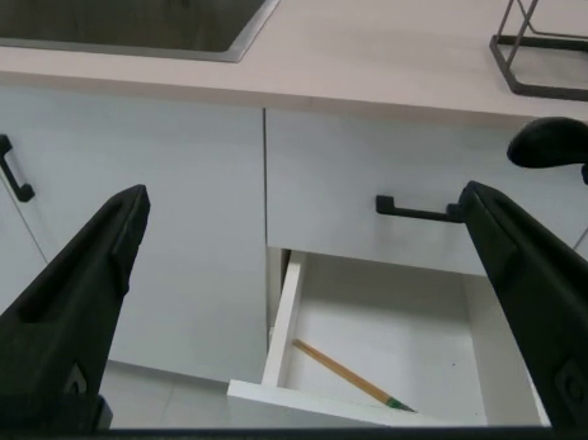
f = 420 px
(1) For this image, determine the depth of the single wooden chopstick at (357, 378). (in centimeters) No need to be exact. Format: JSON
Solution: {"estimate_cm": 63}
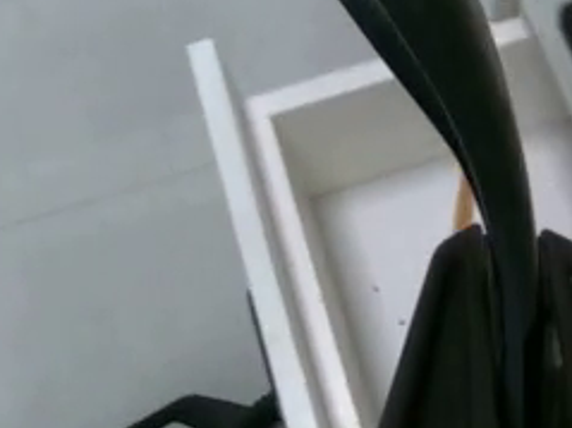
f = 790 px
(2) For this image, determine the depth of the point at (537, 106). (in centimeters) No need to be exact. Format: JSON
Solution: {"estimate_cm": 61}
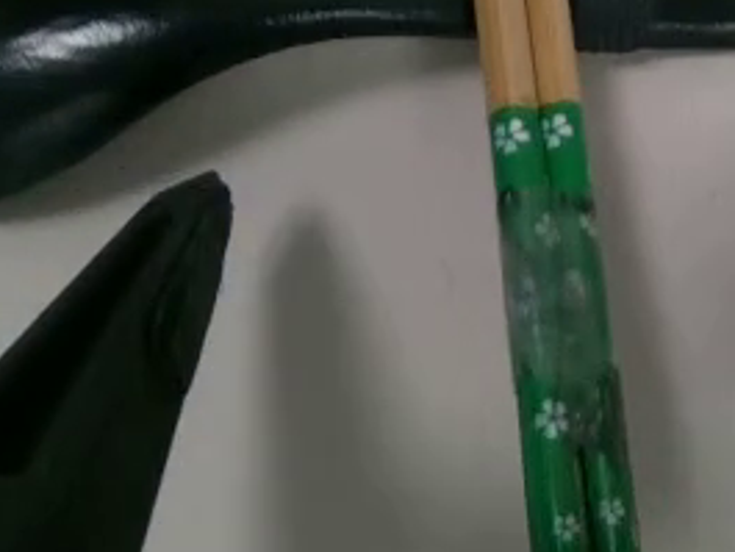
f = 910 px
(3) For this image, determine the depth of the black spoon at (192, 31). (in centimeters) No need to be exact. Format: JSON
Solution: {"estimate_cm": 13}
